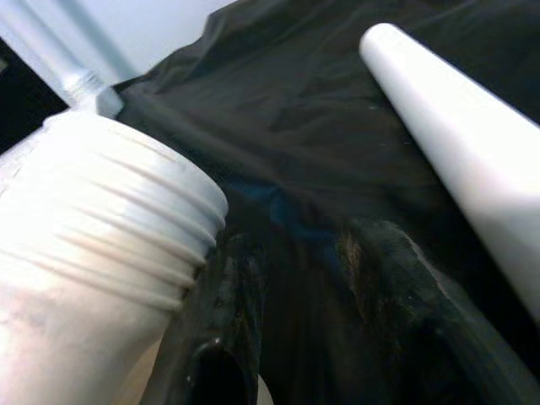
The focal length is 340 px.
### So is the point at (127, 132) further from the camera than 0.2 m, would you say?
No.

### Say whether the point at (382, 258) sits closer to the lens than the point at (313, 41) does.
Yes.

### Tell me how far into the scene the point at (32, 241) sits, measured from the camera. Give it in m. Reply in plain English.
Depth: 0.062 m.

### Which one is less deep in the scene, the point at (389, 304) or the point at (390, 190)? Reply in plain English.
The point at (389, 304) is the nearer one.

